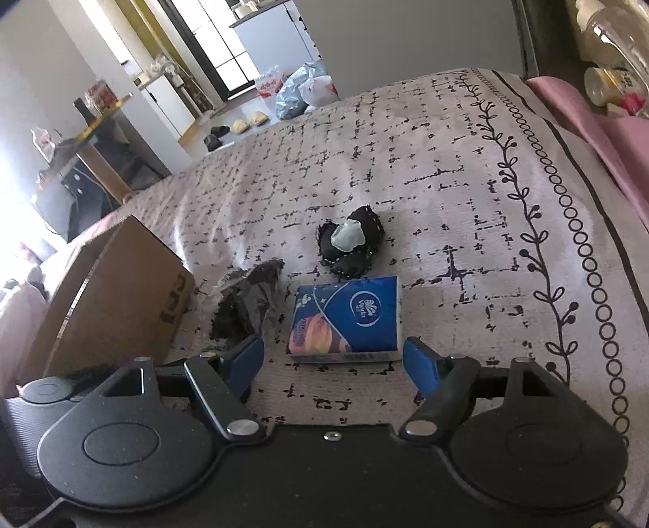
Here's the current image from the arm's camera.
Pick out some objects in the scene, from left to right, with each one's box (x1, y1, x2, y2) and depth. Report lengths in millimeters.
brown cardboard box: [21, 216, 194, 383]; 199 mm
white cabinet: [142, 76, 195, 139]; 2191 mm
shoe: [204, 134, 223, 152]; 1920 mm
clear plastic bag: [209, 259, 284, 350]; 204 mm
shoe: [210, 126, 230, 138]; 2000 mm
shoe: [231, 119, 250, 134]; 1907 mm
white cabinet: [234, 1, 319, 74]; 1906 mm
shoe: [250, 111, 269, 126]; 1869 mm
white plastic bag: [255, 66, 285, 99]; 2098 mm
clear plastic bag: [276, 61, 327, 120]; 1439 mm
blue tissue pack: [287, 276, 402, 363]; 175 mm
white plastic bag: [299, 76, 340, 108]; 1265 mm

